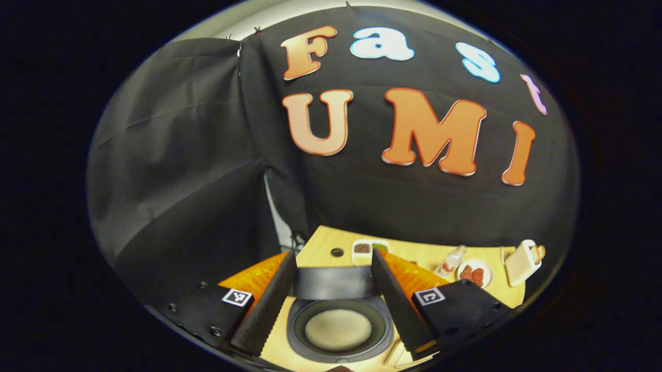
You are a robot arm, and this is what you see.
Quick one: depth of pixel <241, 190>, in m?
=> Around 0.784 m.
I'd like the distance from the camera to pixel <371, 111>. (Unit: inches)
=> Around 20.4 in.
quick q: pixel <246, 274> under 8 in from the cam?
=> Yes.
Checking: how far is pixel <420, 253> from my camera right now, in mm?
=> Around 581 mm.
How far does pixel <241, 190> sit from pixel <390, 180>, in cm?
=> Around 72.4 cm.
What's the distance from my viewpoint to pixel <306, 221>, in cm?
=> Around 114.5 cm.
